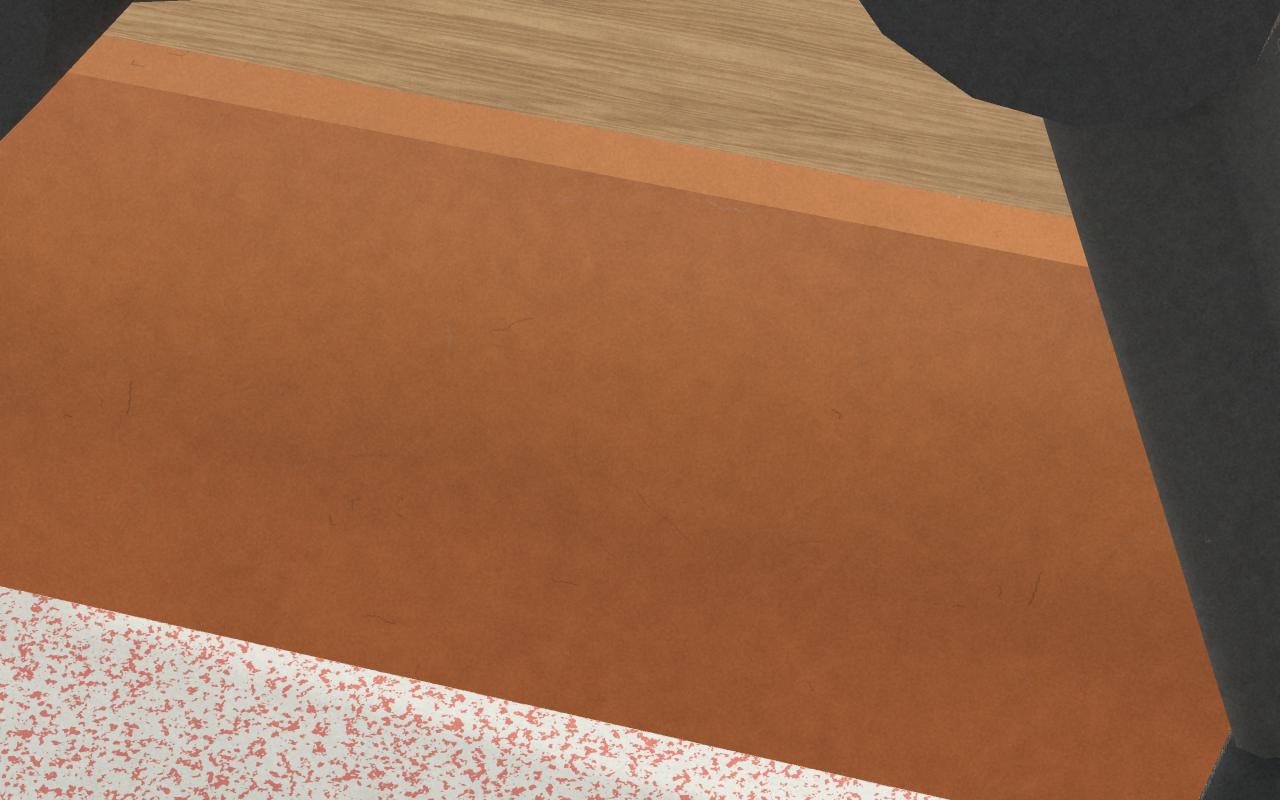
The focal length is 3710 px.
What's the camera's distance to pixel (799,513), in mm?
1139
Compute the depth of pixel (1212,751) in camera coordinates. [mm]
1153
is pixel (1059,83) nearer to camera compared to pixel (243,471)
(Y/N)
Y.
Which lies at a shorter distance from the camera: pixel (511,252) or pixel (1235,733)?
pixel (1235,733)
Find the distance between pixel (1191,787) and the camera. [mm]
1167
